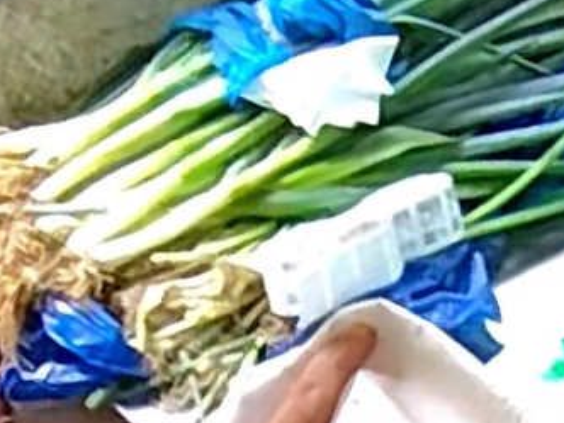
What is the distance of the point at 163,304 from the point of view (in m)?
1.003

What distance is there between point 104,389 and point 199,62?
34.6cm

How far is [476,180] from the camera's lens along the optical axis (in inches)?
44.63

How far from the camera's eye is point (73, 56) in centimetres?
126.6

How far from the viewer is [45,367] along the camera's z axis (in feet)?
3.254

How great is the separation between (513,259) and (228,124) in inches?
11.94

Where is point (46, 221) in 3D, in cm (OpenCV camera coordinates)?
(-20.1, 0.9, 100.8)

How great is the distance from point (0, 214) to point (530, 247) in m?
0.509

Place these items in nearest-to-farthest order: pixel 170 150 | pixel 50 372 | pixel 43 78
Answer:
1. pixel 50 372
2. pixel 170 150
3. pixel 43 78

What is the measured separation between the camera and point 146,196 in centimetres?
105.6

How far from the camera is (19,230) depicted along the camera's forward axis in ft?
3.274

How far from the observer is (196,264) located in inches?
41.01

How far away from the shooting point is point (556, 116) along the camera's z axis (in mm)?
1238

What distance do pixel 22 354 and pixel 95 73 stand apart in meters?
0.403

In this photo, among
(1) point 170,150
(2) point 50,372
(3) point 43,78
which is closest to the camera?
(2) point 50,372

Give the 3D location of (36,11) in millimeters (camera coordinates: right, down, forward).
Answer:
(-254, -207, 1208)

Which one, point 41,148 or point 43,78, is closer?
point 41,148

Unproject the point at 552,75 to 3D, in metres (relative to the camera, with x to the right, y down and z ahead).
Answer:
(0.285, -0.144, 1.258)

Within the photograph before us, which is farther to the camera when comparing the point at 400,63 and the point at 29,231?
the point at 400,63

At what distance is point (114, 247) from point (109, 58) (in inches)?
13.36

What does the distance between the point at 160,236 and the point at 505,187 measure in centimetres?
33.9

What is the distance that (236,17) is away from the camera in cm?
118.8
